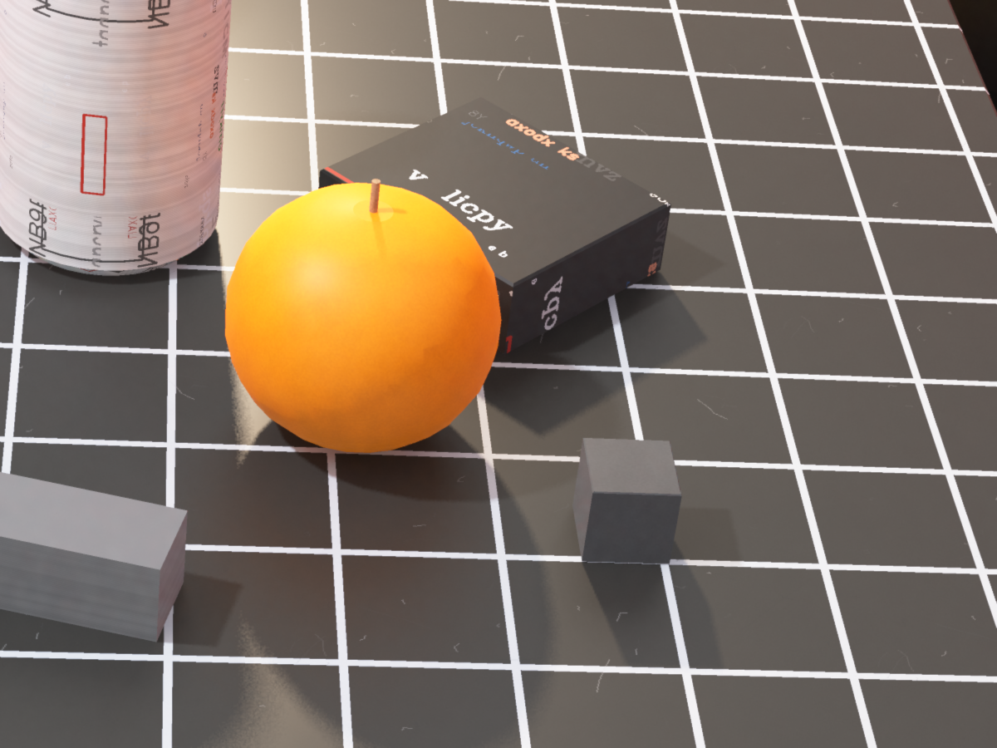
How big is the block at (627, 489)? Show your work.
Real size ~ 3.6 cm
Opposite edges: (625, 562), (629, 439)
Size in the image = sqrt((629 - 625)**2 + (562 - 439)**2) = 123 px
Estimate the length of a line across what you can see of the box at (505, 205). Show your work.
Real size ~ 9.0 cm
Opposite edges: (417, 126), (606, 297)
Size in the image = sqrt((606 - 417)**2 + (297 - 126)**2) = 255 px
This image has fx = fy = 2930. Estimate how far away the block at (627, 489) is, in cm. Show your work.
Depth = focal length * real size / size in the image = 2930 * 3.6 / 123 = 85.8 cm
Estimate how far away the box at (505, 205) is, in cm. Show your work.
Depth = focal length * real size / size in the image = 2930 * 9.0 / 255 = 103.4 cm
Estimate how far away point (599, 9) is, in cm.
113.0
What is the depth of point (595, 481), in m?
0.843
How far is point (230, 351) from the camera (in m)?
0.871
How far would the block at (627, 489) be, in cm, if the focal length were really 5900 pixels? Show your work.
Depth = focal length * real size / size in the image = 5900 * 3.6 / 123 = 172.7 cm
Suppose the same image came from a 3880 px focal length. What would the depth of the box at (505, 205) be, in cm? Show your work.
Depth = focal length * real size / size in the image = 3880 * 9.0 / 255 = 136.9 cm
